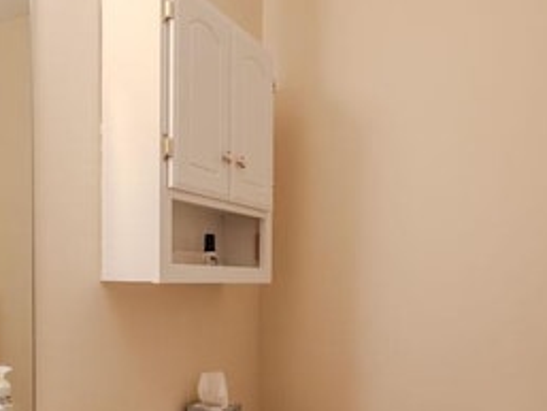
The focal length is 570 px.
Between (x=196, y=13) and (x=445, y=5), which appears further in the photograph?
(x=445, y=5)

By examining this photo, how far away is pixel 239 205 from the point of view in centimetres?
160

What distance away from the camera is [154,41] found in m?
1.36

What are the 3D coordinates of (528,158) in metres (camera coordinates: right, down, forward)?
(0.78, -0.13, 1.74)

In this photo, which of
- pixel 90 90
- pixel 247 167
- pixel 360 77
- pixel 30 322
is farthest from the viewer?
pixel 360 77

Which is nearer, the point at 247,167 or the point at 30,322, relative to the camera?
the point at 30,322

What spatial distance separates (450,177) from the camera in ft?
6.03

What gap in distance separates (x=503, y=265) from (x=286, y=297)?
748mm

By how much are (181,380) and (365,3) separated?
1387 millimetres

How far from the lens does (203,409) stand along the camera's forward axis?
5.14 feet

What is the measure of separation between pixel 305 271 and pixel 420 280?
0.41m

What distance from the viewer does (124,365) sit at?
55.4 inches

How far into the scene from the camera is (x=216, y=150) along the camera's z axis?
150 cm

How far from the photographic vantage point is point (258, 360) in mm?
2038

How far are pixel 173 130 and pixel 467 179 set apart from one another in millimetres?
967

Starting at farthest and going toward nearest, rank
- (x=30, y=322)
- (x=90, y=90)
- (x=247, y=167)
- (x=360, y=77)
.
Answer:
(x=360, y=77) → (x=247, y=167) → (x=90, y=90) → (x=30, y=322)

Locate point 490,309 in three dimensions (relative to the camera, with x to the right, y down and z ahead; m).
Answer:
(0.68, 0.33, 1.72)

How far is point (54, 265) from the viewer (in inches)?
49.1

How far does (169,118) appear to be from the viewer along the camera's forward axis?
1.34 metres

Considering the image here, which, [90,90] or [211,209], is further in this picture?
[211,209]

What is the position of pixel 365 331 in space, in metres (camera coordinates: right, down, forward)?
(0.32, 0.44, 1.89)

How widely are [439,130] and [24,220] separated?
4.20ft

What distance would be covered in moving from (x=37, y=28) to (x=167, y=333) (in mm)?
802
